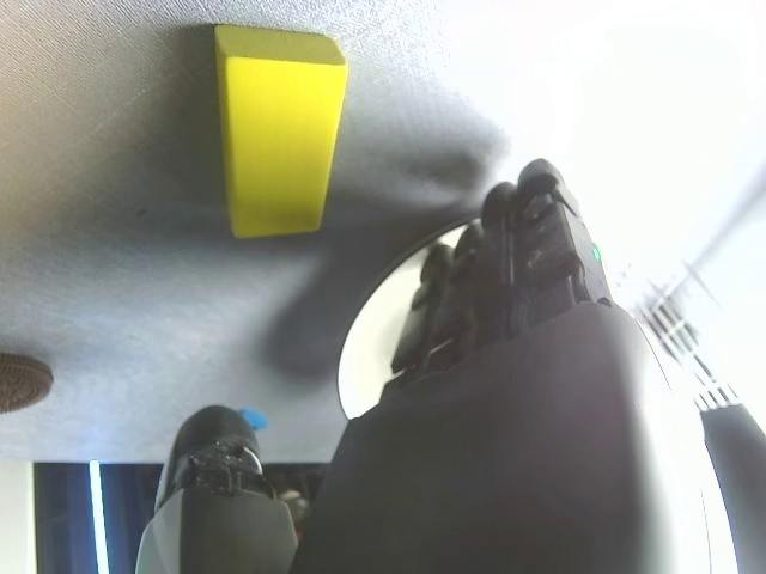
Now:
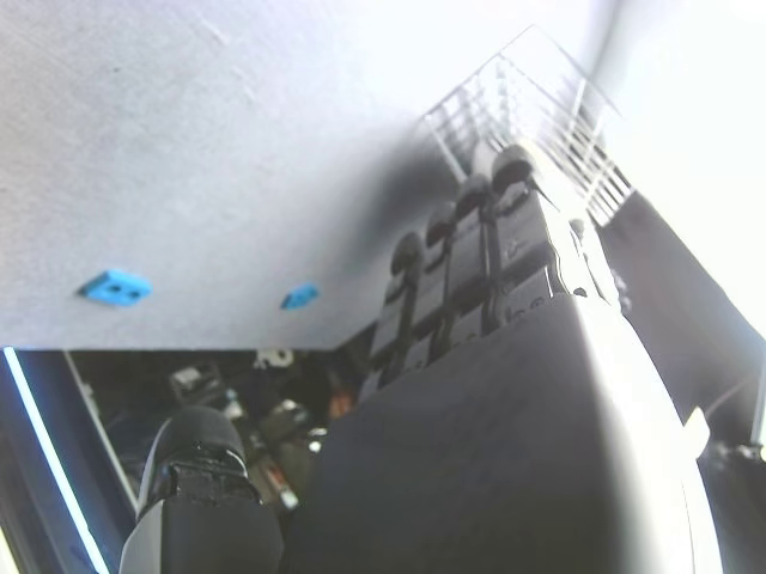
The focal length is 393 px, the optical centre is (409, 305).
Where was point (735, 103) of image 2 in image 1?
out of view
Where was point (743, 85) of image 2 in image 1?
out of view
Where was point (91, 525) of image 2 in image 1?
out of view
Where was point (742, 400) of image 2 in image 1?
out of view
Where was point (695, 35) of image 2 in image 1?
out of view
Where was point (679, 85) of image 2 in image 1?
out of view
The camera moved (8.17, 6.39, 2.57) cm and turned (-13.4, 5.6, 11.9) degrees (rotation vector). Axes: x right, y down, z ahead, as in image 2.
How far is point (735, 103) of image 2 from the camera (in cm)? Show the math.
In image 1: out of view, so can't triangulate
Estimated depth ≈ 38.4 cm
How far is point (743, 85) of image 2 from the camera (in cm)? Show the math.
In image 1: out of view, so can't triangulate
Estimated depth ≈ 36.7 cm
